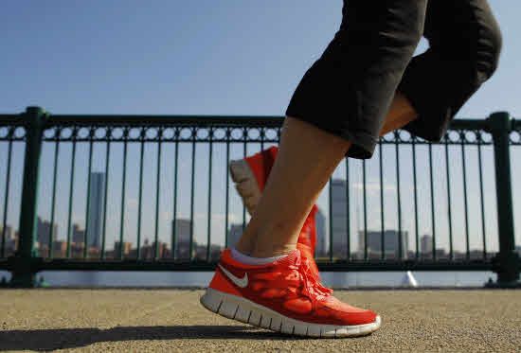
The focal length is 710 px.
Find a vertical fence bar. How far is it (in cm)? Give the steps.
Position in the image: (29, 198)
Edges: (22, 285), (35, 107)
Apparent span = √((35 − 22)² + (285 − 107)²) = 178 px
Actual span ≈ 109.0 cm
Distance = focal length × actual span / apparent span = 710 × 109.0 / 178 = 434.8 cm
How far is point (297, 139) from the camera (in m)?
1.75
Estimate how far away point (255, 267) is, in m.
1.81
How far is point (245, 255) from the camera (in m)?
1.83
